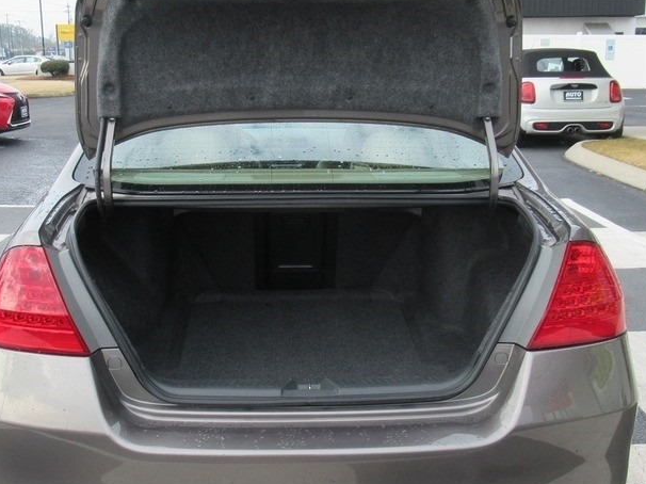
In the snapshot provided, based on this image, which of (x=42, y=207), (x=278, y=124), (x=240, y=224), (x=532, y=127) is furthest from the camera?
(x=532, y=127)

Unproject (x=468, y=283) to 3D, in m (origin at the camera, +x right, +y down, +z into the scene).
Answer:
(0.53, 0.15, 2.91)

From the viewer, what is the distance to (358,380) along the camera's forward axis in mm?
2817

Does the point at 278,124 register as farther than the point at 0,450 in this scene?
Yes

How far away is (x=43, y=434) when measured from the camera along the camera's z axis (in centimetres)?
182

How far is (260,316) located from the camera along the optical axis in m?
3.44

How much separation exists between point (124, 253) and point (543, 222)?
4.83ft

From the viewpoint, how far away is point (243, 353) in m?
3.03

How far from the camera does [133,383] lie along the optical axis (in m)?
1.95

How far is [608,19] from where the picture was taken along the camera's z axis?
3928cm

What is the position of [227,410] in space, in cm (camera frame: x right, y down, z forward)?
(-23, 41, 193)

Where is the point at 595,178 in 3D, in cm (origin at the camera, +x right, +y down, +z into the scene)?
(320, -75, 940)

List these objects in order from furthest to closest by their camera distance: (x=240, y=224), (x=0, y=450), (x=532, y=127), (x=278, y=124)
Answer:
(x=532, y=127) → (x=240, y=224) → (x=278, y=124) → (x=0, y=450)

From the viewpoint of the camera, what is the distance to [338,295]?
144 inches

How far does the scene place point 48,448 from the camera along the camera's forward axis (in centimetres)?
182

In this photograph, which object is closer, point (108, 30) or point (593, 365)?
point (593, 365)

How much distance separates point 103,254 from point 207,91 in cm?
65

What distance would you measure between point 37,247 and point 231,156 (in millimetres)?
803

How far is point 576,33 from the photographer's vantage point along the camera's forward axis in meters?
38.3

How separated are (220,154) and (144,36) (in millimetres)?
449

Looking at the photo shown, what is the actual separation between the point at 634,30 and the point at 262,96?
143ft

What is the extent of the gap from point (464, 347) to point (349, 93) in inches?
38.3

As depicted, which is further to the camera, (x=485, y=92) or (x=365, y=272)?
(x=365, y=272)
